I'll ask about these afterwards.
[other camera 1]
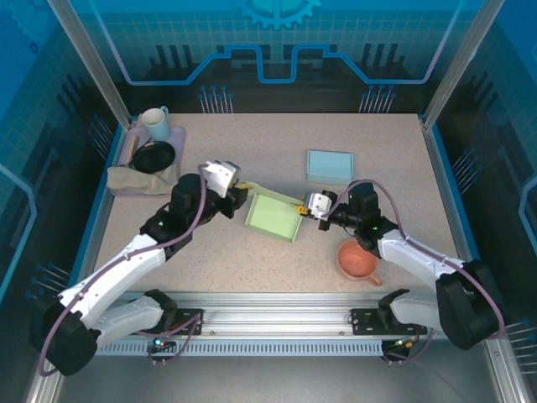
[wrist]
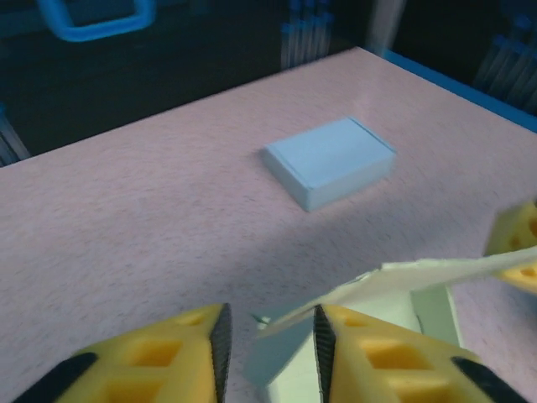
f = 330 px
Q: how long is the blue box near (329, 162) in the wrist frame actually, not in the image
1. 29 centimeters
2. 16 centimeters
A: 2. 16 centimeters
